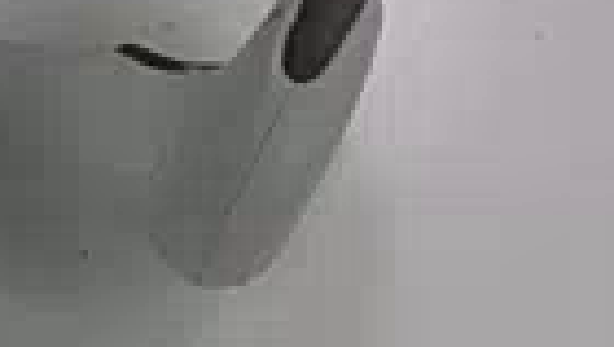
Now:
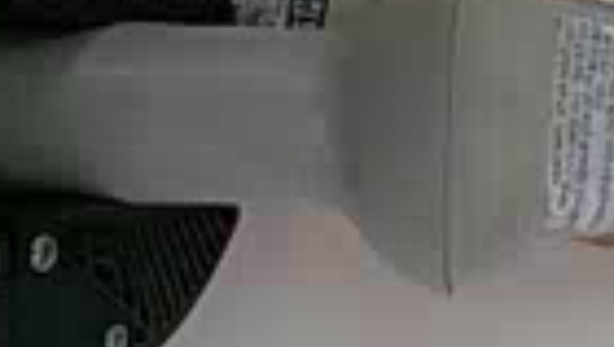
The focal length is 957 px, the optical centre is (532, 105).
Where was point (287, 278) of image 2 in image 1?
out of view
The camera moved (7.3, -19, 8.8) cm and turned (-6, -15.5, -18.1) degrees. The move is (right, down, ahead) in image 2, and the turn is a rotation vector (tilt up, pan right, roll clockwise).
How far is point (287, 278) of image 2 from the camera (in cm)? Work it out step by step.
Match in image 1: out of view, so can't triangulate
Depth by eye ~ 25.8 cm
